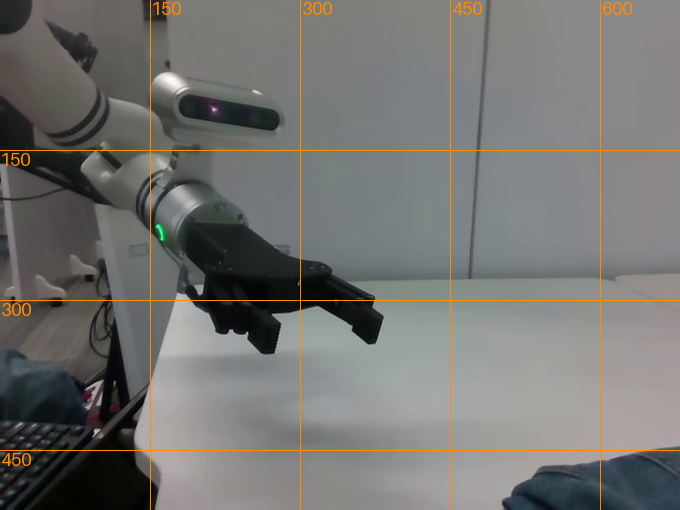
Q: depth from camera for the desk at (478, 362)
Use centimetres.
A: 59.8
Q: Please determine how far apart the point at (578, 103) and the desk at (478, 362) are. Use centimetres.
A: 39.3
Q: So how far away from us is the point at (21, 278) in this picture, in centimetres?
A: 262.1
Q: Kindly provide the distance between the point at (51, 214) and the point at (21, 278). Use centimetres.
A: 29.9
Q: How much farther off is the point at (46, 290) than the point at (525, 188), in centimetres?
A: 185.3
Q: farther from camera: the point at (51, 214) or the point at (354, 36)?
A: point at (51, 214)
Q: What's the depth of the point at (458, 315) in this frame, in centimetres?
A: 73.5
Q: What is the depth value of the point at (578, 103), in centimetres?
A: 80.7
